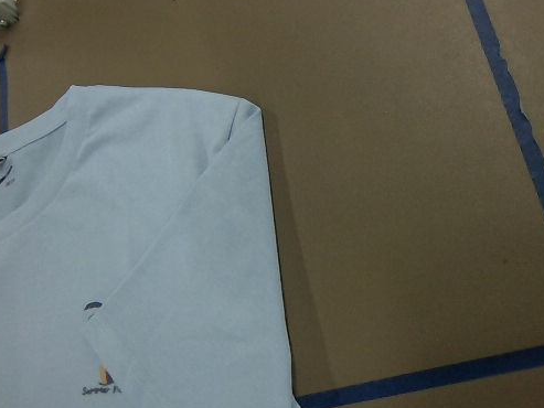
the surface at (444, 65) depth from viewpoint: 31.9 centimetres
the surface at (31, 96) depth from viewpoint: 46.1 centimetres
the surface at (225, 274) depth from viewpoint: 34.8 centimetres
